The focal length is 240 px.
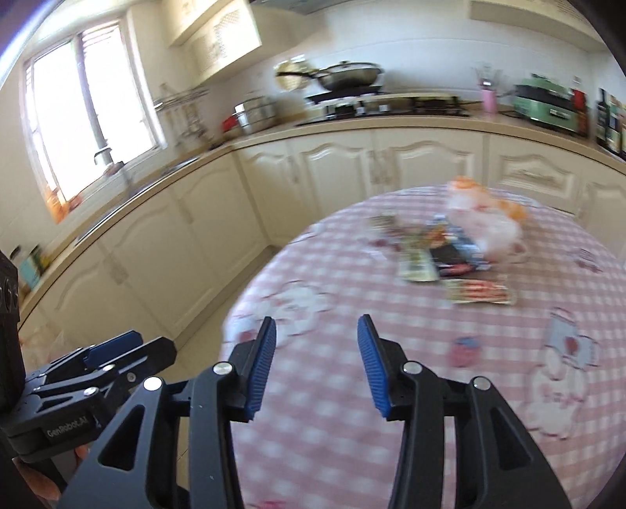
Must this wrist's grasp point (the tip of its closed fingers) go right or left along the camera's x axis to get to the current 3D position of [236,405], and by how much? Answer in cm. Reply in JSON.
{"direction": "left", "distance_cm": 2.6}

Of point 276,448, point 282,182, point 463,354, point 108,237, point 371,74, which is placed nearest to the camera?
point 276,448

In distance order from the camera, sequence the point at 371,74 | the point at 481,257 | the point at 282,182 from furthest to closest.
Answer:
the point at 282,182, the point at 371,74, the point at 481,257

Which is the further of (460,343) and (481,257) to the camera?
(481,257)

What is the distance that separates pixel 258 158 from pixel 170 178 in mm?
465

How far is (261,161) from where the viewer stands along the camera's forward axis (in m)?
1.167

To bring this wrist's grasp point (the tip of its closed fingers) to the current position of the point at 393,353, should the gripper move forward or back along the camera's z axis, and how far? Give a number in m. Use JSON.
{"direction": "back", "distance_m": 0.040}

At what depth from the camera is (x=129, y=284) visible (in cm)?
86.1

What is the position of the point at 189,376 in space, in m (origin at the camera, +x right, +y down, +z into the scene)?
(-0.631, 0.572, 0.994)

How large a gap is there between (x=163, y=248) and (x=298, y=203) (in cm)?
72.4

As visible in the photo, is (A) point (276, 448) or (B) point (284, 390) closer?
(A) point (276, 448)

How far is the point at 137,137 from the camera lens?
4.091ft

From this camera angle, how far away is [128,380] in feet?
0.309

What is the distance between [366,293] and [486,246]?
5.43 inches

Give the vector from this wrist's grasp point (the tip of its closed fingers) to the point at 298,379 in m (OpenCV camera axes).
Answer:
(-0.015, 0.062, 0.056)

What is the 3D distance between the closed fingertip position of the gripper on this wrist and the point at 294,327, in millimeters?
108

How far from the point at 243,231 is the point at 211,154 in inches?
20.00

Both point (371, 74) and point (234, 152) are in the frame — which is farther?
point (234, 152)

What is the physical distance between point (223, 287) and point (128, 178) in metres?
0.927

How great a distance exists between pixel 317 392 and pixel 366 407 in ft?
0.136

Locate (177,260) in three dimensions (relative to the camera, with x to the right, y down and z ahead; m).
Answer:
(-0.691, -0.009, 1.070)

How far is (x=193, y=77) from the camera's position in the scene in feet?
4.147

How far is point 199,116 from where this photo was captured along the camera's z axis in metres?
1.454

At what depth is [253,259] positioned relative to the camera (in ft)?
5.004

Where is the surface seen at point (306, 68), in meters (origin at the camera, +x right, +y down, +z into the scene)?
(-0.056, -1.248, 1.185)

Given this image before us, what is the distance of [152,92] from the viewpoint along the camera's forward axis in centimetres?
107.9

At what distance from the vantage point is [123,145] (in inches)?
45.93
